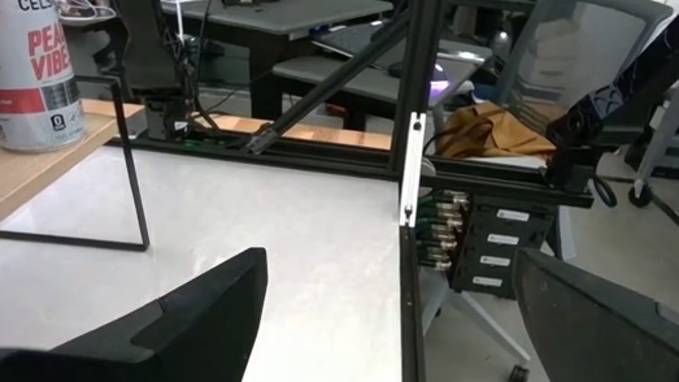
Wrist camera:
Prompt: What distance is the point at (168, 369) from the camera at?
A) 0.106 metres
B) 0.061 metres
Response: B) 0.061 metres

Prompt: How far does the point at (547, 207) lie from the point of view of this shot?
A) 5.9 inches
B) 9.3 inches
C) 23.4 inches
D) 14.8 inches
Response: C) 23.4 inches

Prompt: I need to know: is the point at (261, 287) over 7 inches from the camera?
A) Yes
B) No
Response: B) No

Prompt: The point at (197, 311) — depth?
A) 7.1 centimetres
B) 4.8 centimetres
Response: A) 7.1 centimetres

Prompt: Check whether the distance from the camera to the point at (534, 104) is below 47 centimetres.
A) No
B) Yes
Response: A) No

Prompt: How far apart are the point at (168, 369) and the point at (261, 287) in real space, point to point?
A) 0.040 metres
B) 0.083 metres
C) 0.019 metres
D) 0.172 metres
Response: A) 0.040 metres

